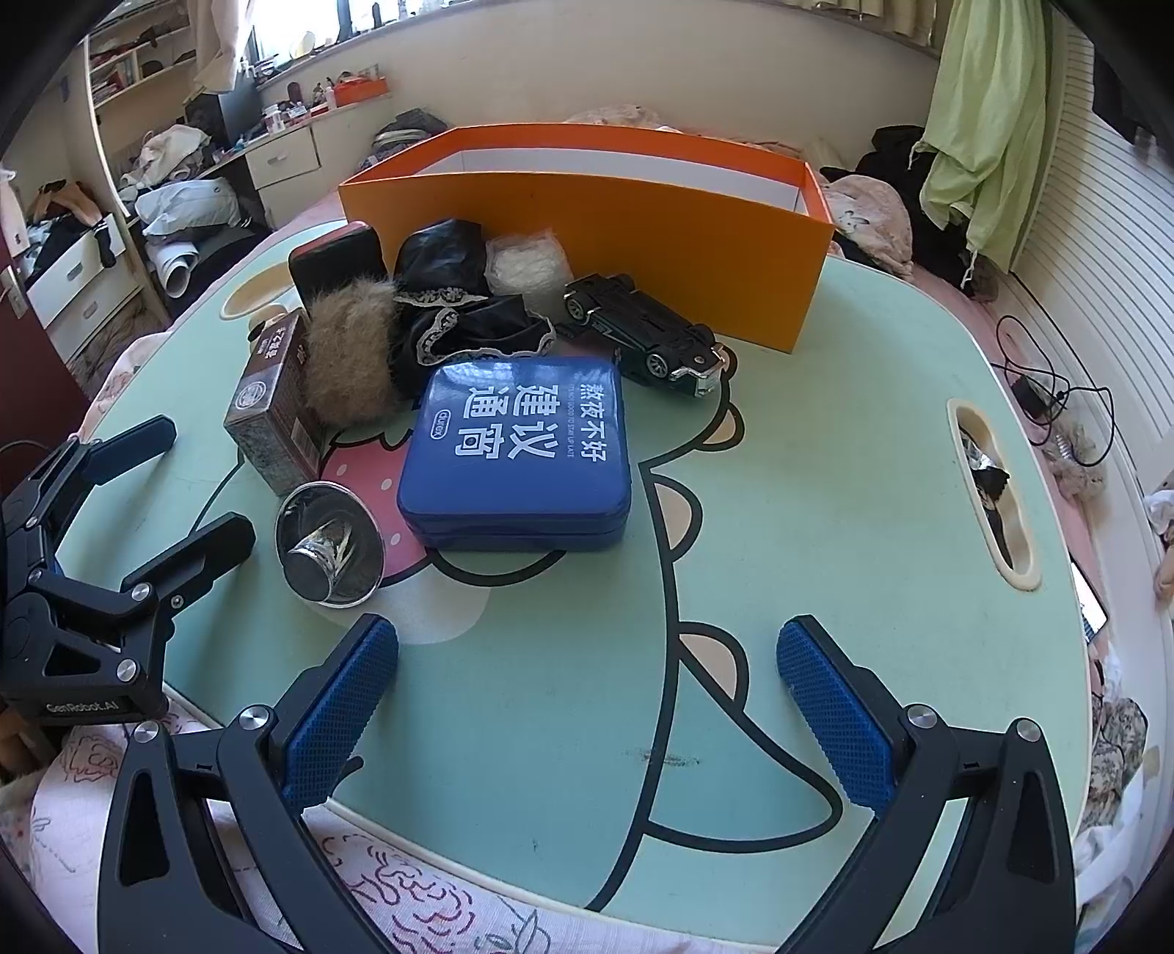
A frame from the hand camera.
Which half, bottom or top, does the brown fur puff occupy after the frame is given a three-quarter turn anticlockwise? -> top
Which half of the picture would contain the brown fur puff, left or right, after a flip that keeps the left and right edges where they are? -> left
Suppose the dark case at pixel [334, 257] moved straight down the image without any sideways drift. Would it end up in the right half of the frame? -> no
